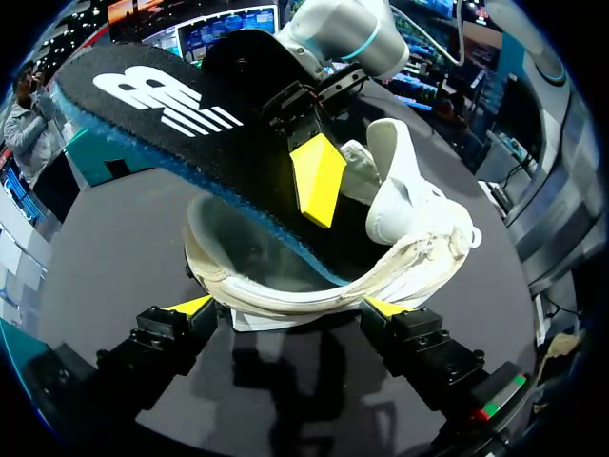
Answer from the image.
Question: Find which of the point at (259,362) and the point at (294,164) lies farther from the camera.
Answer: The point at (259,362).

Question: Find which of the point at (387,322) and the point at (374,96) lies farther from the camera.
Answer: The point at (374,96).

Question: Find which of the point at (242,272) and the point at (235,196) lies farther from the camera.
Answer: The point at (242,272).

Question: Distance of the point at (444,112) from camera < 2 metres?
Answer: No.

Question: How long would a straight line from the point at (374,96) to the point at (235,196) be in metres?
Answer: 0.672 metres.

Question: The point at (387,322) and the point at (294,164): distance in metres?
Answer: 0.088 metres.

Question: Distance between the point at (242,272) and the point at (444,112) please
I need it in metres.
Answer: 3.972 metres.

